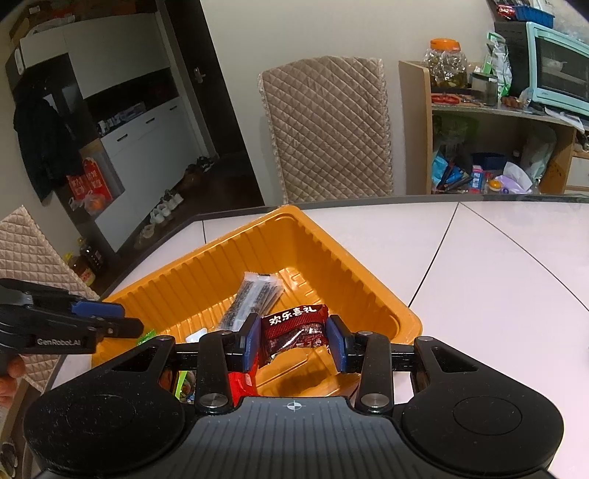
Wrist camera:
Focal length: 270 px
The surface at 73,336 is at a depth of 13.9 centimeters.
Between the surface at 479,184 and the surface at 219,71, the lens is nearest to the surface at 479,184.
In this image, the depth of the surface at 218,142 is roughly 285.2 centimeters.
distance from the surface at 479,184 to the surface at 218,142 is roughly 275.4 centimeters
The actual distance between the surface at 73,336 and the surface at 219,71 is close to 291.9 centimeters.
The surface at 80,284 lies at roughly 70.0 centimeters from the camera.
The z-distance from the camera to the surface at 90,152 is 159.4 centimeters.
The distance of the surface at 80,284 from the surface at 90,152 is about 154.4 centimeters.
